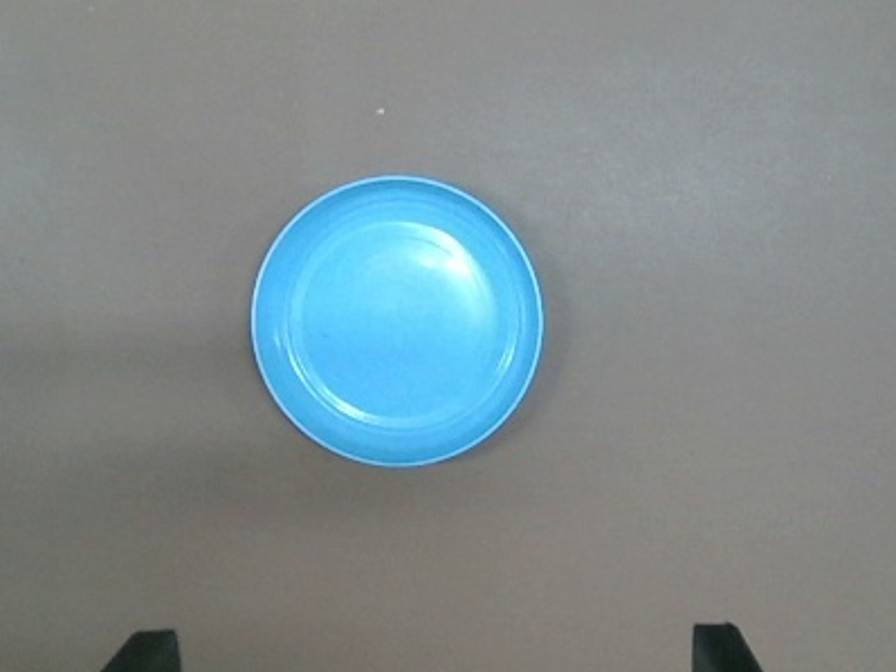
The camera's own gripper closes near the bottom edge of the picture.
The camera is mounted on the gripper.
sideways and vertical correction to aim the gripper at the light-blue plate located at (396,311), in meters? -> 0.053 m to the left, then 0.018 m up
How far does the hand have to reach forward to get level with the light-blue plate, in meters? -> 0.442 m
